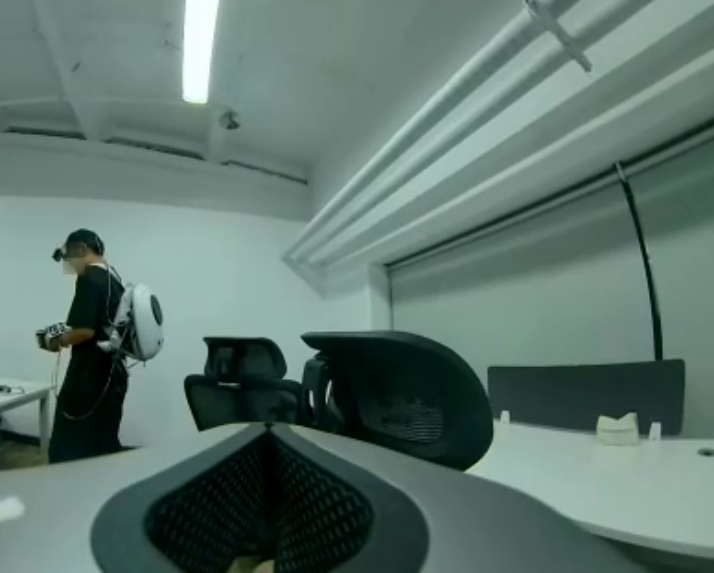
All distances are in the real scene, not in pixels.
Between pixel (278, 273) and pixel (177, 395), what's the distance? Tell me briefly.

Somewhere around 1.54 meters.

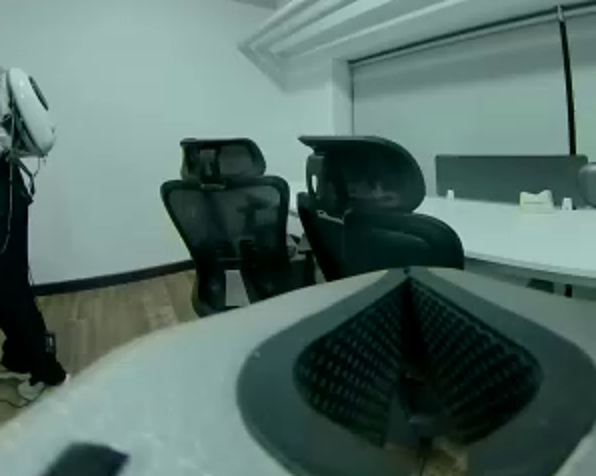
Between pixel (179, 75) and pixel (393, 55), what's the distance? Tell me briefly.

Somewhere around 1.82 meters.

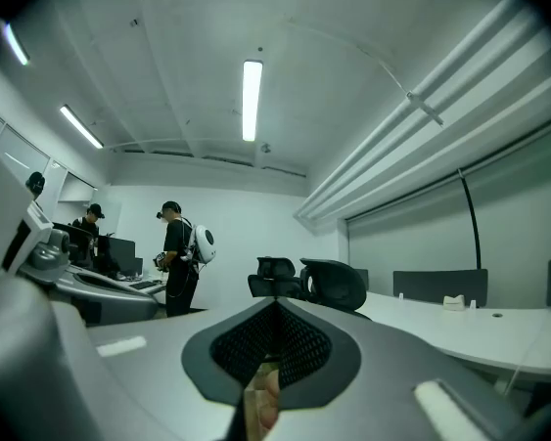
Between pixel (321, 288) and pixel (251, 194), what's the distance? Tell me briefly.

Somewhere around 2.74 meters.

